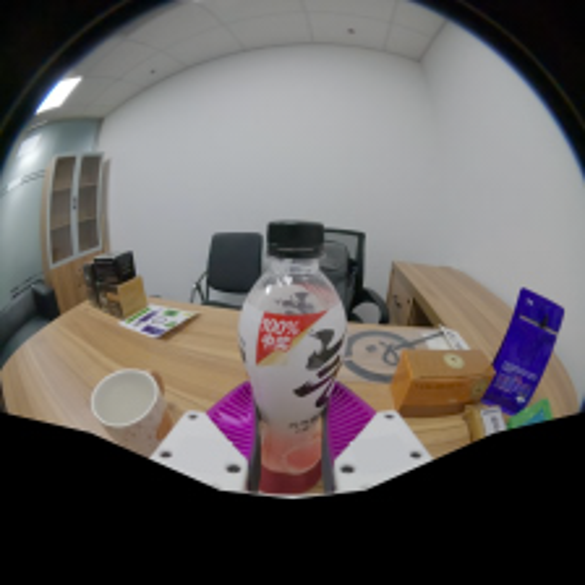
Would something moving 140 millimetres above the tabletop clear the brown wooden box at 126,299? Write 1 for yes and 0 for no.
1

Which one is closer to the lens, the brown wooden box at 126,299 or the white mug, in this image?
The white mug is nearer.

